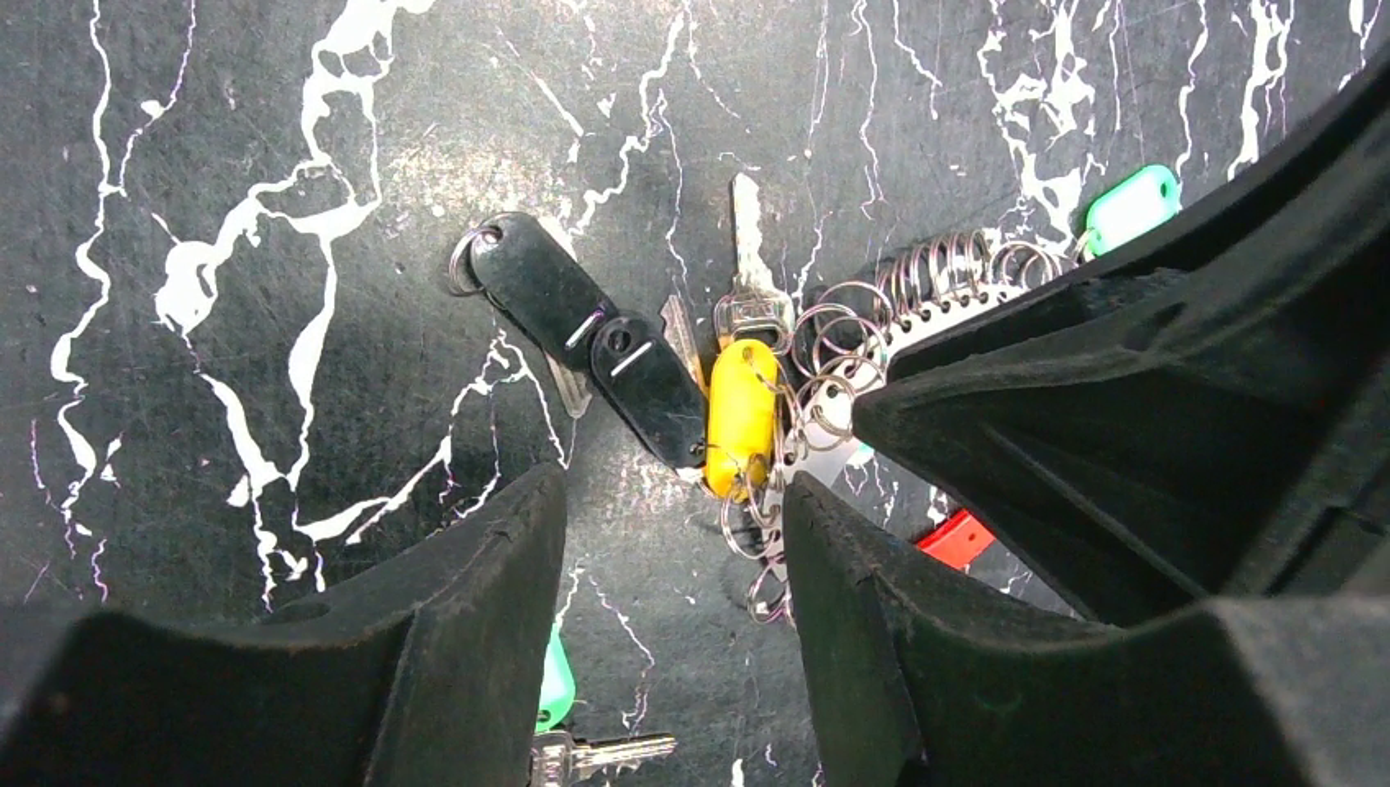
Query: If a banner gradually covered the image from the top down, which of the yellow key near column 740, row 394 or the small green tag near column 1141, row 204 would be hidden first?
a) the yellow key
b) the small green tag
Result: b
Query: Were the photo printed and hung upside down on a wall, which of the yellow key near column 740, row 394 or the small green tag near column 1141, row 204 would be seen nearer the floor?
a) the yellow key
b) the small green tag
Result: b
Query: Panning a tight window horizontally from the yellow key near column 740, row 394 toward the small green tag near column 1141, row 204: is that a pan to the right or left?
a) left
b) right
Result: b
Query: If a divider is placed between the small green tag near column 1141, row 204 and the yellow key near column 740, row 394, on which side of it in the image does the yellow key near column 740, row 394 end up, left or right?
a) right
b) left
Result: b
